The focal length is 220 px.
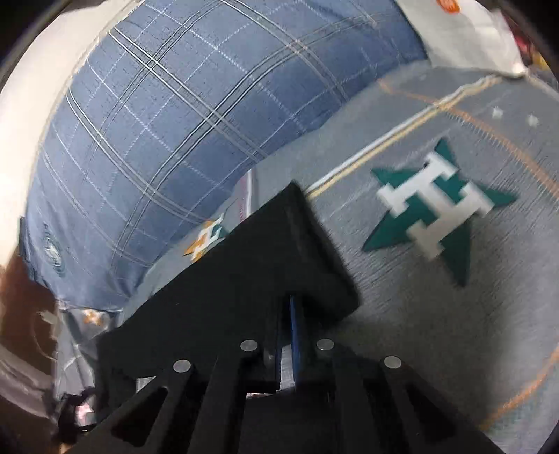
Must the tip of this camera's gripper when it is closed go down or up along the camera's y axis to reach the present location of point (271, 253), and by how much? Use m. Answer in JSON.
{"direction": "up", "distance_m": 0.031}

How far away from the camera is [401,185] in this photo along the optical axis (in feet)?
0.42

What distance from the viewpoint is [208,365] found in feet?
0.24

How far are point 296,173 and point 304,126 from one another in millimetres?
121

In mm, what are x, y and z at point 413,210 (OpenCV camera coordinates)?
(81, -23, 114)

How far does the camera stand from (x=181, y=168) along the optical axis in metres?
0.29

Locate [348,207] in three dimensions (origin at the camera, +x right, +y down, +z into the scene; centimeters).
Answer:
(4.8, -2.8, 14.7)

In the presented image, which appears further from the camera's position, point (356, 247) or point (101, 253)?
point (101, 253)

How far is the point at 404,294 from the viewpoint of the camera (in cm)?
9.8

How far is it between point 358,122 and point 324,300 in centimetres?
18.5

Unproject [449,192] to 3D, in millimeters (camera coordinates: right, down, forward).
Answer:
(105, -34, 102)

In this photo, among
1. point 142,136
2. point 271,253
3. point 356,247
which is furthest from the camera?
point 142,136

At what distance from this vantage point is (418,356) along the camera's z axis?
80mm

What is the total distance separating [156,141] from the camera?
0.856 feet

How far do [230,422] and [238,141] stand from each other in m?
0.31

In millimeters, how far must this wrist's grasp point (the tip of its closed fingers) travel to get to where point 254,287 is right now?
36

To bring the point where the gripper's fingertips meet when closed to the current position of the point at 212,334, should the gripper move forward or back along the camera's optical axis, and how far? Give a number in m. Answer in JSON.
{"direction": "forward", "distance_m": 0.034}

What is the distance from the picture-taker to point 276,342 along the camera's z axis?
3.36 inches

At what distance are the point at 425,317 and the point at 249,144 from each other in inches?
11.61

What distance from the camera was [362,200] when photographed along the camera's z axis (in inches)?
5.61

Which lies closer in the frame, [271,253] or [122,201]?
[271,253]

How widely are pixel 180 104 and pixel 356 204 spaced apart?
28.0 cm

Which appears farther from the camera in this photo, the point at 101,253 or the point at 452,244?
the point at 101,253

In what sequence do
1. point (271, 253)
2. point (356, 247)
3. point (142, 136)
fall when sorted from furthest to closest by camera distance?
point (142, 136), point (271, 253), point (356, 247)

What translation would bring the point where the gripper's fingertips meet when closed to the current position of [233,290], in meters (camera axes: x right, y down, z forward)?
(-0.040, -0.001, 0.041)

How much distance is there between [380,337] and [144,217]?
0.39 meters

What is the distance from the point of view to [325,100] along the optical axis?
25.2 cm
